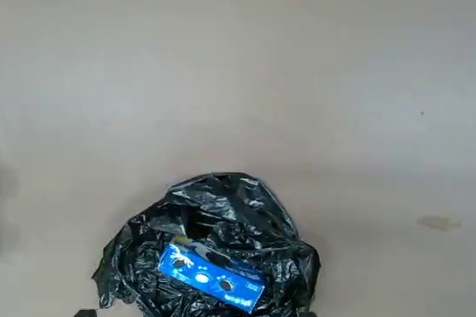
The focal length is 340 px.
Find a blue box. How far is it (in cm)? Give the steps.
Position in the image: (231, 282)
Edge pixels: (164, 250), (260, 294)
Apparent size = √((260 - 164)² + (294 - 250)²) = 106 px
Actual size ≈ 17.7 cm
Depth = focal length · actual size / apparent size = 340 · 17.7 / 106 = 56.8 cm
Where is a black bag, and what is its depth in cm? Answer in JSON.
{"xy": [226, 210], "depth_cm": 50.4}
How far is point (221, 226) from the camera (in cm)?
50.8
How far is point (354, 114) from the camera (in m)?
0.559
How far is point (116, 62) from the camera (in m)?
0.557
